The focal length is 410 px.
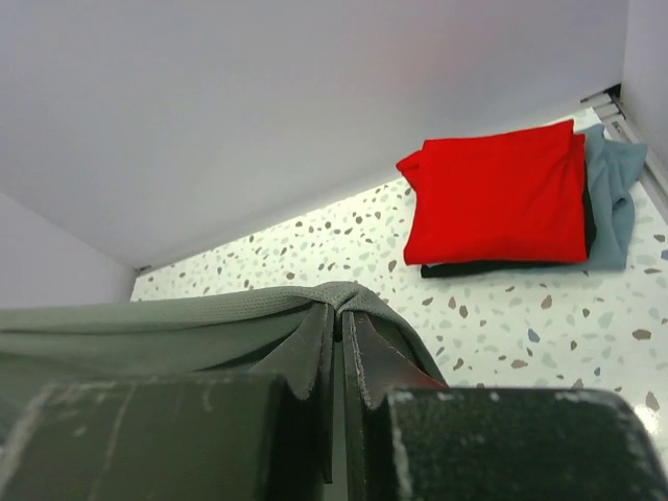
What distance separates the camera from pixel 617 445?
0.030 meters

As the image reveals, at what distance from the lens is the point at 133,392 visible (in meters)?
0.033

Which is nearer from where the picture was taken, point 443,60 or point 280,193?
point 443,60

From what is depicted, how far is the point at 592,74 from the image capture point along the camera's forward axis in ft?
2.278

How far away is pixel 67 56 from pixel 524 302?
0.788 m

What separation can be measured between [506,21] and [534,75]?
119 mm

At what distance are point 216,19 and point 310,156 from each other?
291mm

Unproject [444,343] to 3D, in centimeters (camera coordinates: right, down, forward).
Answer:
(15.2, 13.0, 61.2)

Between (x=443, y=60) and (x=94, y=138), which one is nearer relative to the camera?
(x=443, y=60)

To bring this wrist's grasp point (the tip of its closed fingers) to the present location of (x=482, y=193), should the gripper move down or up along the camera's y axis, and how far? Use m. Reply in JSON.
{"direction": "up", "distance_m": 0.110}

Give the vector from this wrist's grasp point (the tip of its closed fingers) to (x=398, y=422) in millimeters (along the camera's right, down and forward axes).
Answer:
(6, -5, -117)

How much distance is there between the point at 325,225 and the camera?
852 mm

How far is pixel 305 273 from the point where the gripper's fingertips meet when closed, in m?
0.665

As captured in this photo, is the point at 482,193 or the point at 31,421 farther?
the point at 482,193

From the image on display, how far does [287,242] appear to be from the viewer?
34.67 inches

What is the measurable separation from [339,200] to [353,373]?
80.4 cm

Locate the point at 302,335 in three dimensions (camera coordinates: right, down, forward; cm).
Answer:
(-1.0, 2.0, 10.3)

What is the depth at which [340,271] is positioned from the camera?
0.772 meters

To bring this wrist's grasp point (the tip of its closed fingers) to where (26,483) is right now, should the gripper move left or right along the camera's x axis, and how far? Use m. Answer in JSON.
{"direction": "left", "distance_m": 0.021}

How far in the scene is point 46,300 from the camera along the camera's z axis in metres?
0.895

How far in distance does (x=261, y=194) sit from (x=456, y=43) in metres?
0.483

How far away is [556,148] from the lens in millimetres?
567

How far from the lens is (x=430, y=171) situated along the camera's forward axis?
652 millimetres

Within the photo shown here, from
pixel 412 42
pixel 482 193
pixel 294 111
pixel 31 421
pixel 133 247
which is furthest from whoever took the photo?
pixel 133 247

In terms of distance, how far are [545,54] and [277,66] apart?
1.434ft

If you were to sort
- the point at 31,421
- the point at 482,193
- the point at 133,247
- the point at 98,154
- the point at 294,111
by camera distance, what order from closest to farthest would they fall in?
the point at 31,421, the point at 482,193, the point at 294,111, the point at 98,154, the point at 133,247

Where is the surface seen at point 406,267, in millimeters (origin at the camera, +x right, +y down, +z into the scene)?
(111, 19, 711)
